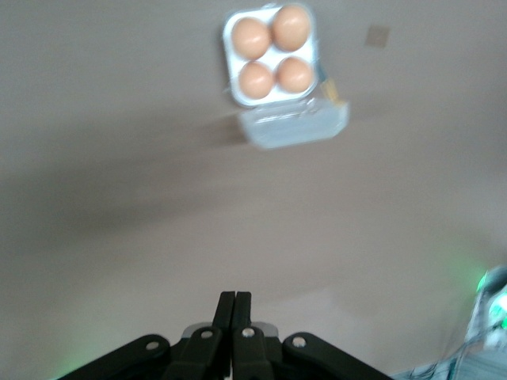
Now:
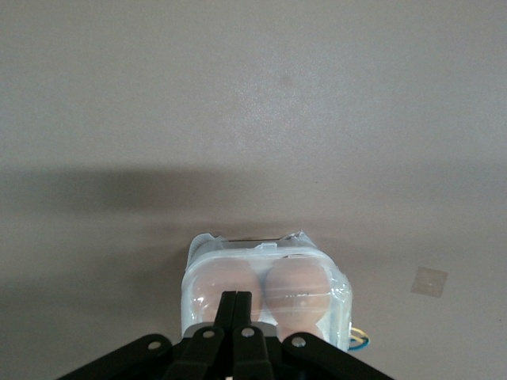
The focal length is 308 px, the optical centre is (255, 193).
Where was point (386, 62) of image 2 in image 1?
out of view
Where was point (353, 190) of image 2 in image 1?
out of view
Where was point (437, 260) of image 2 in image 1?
[382, 19]
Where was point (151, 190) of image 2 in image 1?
out of view
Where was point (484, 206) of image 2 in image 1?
out of view
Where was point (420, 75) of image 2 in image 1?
out of view
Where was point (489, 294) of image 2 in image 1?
[419, 43]
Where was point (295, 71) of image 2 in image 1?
out of view
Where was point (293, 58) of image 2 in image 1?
out of view
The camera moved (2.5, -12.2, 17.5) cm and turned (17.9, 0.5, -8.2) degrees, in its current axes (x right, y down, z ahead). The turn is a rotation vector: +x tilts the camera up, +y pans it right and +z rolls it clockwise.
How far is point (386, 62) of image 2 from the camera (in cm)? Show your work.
In image 1: out of view, so can't triangulate
Estimated depth ≈ 22.1 cm
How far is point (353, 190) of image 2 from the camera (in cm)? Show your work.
In image 1: out of view, so can't triangulate
Estimated depth ≈ 23.2 cm
